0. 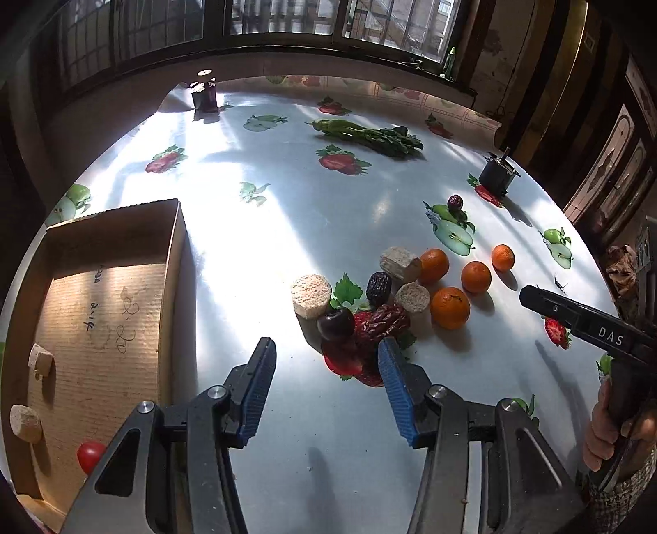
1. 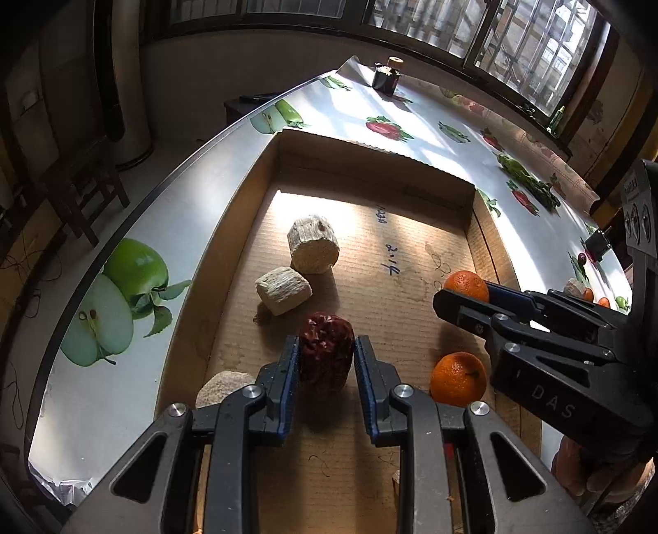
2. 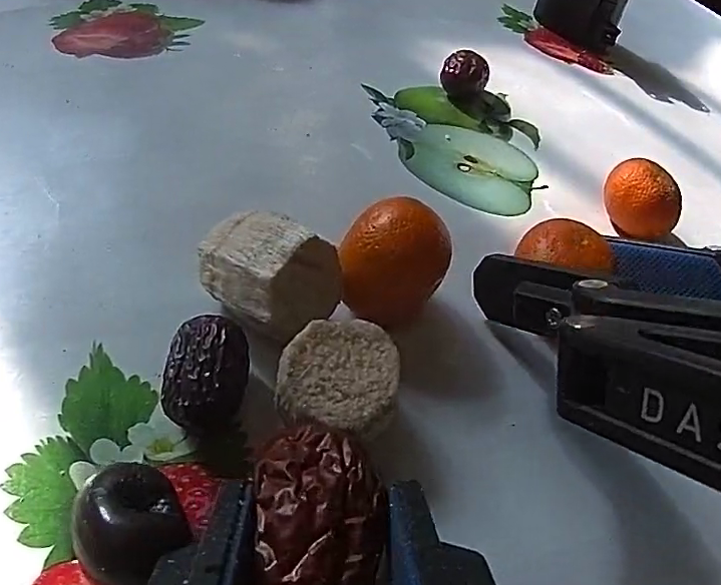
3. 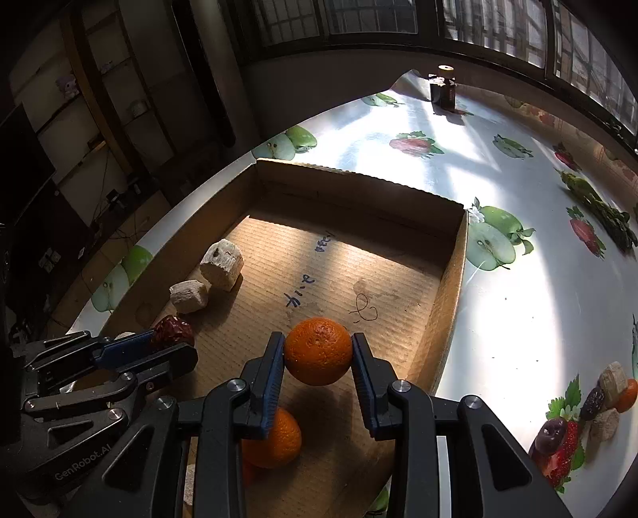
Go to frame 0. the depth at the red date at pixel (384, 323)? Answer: 0.167 meters
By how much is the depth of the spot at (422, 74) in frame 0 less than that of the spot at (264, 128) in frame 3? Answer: 0.827 meters
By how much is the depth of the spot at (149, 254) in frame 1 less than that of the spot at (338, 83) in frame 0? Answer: 0.336 meters
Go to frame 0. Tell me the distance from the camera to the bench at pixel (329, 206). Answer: 0.266 meters
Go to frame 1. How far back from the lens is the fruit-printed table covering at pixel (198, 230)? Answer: 0.160 meters
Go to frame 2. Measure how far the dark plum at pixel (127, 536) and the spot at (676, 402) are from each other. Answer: 0.094 meters
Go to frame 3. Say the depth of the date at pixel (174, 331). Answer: 0.129 meters
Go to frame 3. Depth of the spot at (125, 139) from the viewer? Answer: 1.117 meters
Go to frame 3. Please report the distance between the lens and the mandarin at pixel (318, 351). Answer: 0.102 meters
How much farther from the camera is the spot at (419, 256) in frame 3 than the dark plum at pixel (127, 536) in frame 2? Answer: 0.075 meters
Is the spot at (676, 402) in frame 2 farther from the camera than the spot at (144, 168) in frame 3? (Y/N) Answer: N
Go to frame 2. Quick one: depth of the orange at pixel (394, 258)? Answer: 0.151 meters
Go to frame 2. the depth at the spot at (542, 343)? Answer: 0.176 meters
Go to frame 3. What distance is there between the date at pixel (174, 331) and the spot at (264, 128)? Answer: 2.024 meters
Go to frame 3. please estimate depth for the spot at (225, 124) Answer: 1.413 meters
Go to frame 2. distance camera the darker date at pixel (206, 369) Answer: 0.128 meters
